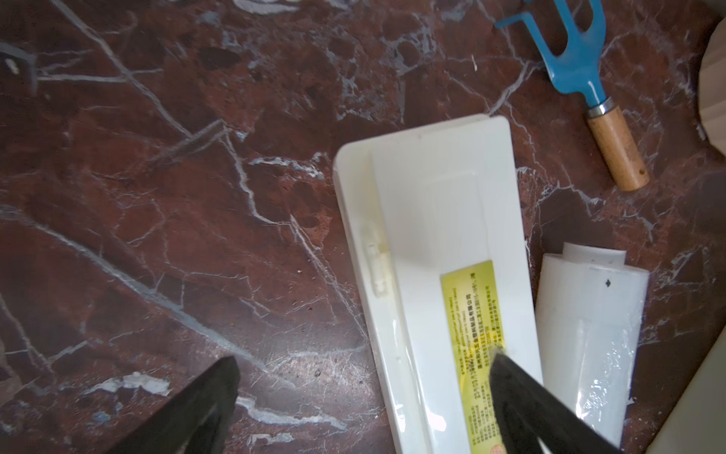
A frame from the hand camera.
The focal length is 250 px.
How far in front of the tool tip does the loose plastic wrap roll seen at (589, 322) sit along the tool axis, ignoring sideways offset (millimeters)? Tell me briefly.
80 mm forward.
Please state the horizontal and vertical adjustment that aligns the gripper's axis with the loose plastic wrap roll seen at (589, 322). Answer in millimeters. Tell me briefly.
The gripper should go 175 mm right and 61 mm down.
